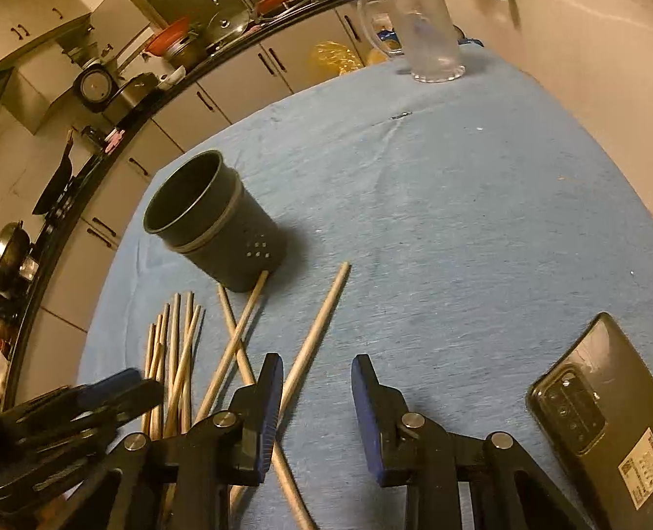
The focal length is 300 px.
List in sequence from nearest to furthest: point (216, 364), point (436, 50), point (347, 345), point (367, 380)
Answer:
point (367, 380) → point (347, 345) → point (216, 364) → point (436, 50)

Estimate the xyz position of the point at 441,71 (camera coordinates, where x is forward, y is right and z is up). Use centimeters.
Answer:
(30.7, 14.9, 25.2)

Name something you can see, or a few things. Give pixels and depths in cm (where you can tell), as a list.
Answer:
- cluttered counter [174,50]: 122.0 cm
- clear glass mug [428,31]
- black utensil holder [218,226]: 19.8 cm
- dark phone [613,426]

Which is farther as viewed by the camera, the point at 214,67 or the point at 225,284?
the point at 214,67

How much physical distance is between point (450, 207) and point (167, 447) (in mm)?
223

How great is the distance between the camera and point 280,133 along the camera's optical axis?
39.2cm

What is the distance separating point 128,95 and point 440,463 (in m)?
1.773

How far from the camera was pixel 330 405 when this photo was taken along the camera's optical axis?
17.0 centimetres

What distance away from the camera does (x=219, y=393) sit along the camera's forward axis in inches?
8.16

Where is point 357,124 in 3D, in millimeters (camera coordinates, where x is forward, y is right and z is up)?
(324, 38, 165)

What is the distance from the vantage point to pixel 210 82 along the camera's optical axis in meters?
1.181

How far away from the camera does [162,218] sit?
0.721 feet

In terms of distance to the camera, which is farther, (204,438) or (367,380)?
(367,380)

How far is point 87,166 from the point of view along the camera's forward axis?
128.8cm

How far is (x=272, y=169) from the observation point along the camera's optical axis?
346 mm

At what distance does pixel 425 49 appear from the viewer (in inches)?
11.28

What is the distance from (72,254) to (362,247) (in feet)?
3.646

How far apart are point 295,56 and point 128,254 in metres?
1.174
